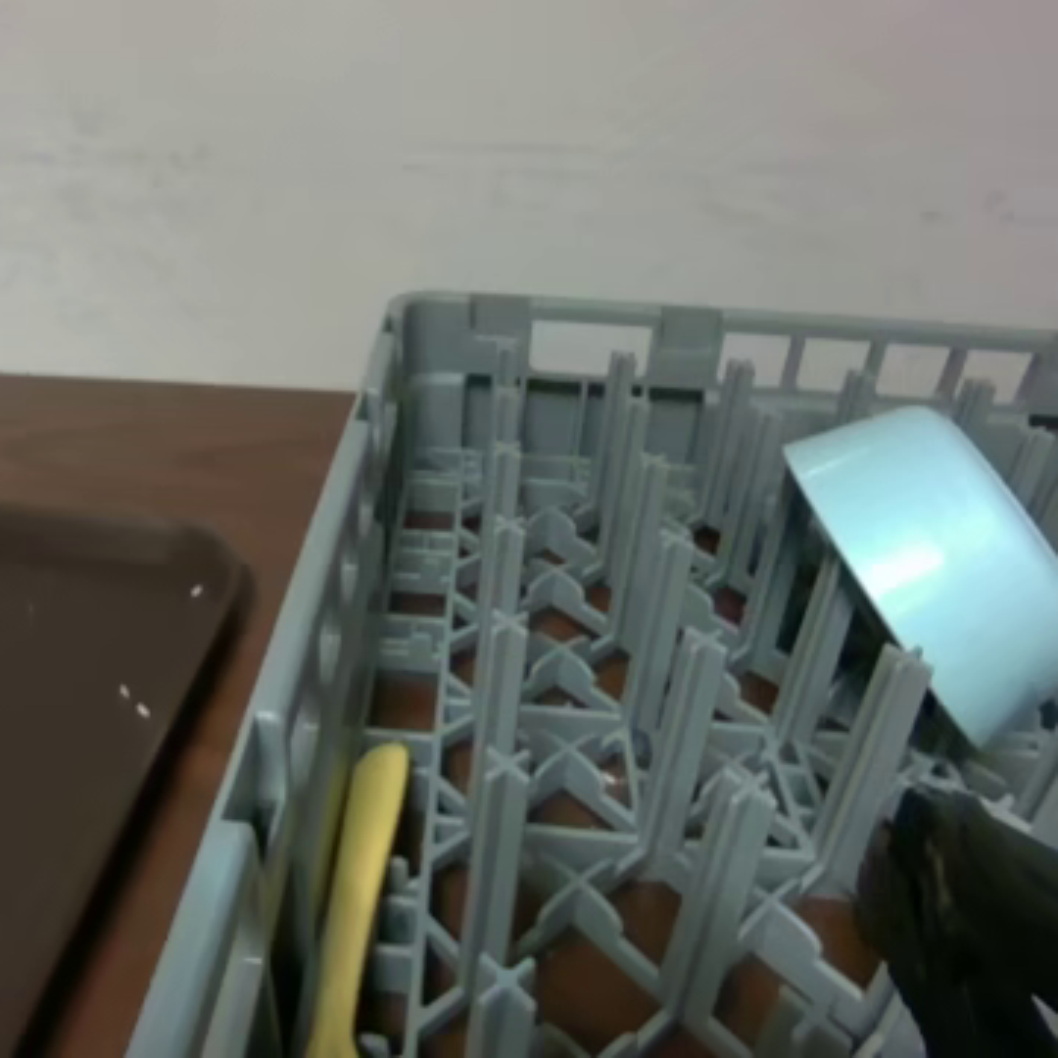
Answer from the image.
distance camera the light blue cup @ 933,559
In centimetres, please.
28.0 cm

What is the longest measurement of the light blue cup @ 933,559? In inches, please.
4.1 in

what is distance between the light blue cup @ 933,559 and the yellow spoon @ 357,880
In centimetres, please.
19.1 cm

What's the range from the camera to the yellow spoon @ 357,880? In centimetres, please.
26.1 cm

